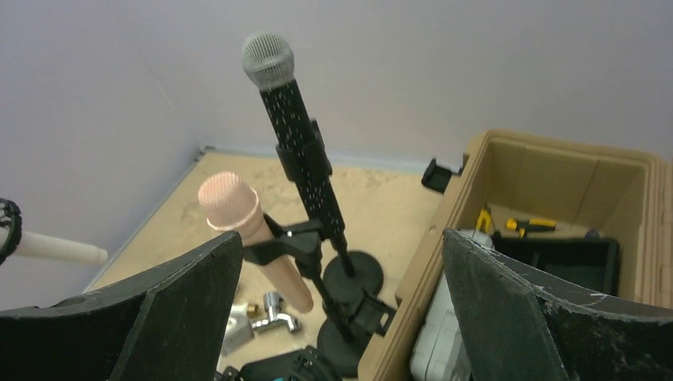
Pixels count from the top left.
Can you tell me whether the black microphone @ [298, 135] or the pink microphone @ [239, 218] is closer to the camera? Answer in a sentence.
Depth-wise, of the black microphone @ [298, 135] and the pink microphone @ [239, 218], the nearer is the pink microphone.
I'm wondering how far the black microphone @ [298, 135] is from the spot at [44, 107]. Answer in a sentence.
The actual distance between the spot at [44, 107] and the black microphone @ [298, 135] is close to 25.6 in.
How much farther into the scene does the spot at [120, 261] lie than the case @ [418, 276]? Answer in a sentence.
Relative to the camera, the spot at [120, 261] is deeper than the case @ [418, 276] by 14.5 in.
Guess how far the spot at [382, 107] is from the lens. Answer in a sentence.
The depth of the spot at [382, 107] is 27.5 in.
